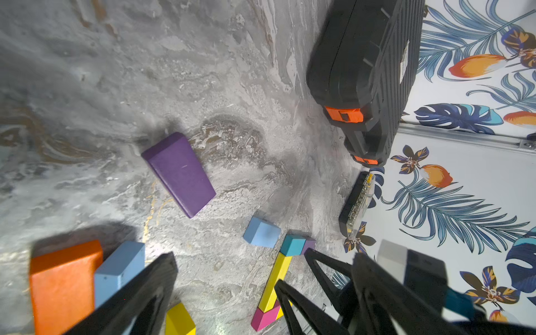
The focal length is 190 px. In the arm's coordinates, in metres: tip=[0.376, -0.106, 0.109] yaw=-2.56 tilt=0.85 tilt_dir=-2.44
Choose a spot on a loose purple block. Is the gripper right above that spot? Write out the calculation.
Loose purple block: at (179, 174)
Spot straight below the gripper: (184, 201)
Gap right in the picture ≈ 0.000 m
Gap up in the picture ≈ 0.022 m
Picture right, in the arm's axes = (cos(yaw), sin(yaw)) = (cos(-2.56), sin(-2.56)) = (-0.836, -0.549)
Picture up, in the arm's axes = (-sin(yaw), cos(yaw)) = (0.549, -0.836)
Move = gap right × picture right + gap up × picture up = 0.000 × (-0.836, -0.549) + 0.022 × (0.549, -0.836) = (0.012, -0.018) m
New position = tip + move = (0.376, -0.106) + (0.012, -0.018) = (0.388, -0.124) m
Length of the move = √(0.012² + (-0.018)²) = 0.022 m
Lined up (within 0.02 m)? 0.022 ≥ 0.02, so no
